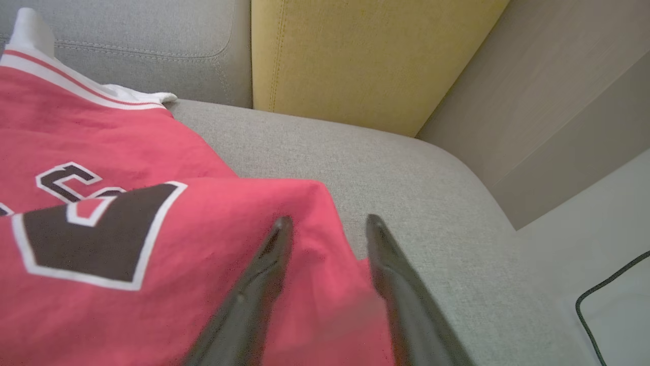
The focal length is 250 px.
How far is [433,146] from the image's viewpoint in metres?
0.33

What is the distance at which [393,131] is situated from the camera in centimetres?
44.6

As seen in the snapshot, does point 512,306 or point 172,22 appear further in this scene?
point 172,22

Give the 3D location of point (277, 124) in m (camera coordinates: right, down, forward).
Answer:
(-0.049, -0.081, 0.255)

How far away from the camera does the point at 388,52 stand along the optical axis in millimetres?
325

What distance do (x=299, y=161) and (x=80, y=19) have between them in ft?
1.22

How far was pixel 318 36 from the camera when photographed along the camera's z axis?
0.30 metres

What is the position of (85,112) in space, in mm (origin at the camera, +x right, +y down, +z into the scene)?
(-165, -62, 166)

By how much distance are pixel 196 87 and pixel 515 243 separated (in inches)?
17.87

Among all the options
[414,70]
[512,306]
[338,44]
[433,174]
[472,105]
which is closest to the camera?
[512,306]

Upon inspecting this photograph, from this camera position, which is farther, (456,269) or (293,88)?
(293,88)

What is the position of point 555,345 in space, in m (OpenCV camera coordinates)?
(0.180, 0.111, 0.186)

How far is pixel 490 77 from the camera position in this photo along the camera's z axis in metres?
0.36

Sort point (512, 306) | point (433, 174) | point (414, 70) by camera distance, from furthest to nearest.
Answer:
point (414, 70), point (433, 174), point (512, 306)

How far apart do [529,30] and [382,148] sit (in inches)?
10.22

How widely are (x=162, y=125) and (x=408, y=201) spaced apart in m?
0.21

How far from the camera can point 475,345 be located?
163 mm

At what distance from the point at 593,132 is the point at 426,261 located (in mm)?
304

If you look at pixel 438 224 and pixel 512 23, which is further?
pixel 512 23

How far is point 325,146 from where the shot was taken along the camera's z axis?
249 mm

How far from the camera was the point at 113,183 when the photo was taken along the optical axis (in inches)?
5.47

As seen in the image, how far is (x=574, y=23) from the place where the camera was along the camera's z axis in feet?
0.86

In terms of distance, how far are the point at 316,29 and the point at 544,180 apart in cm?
39.1
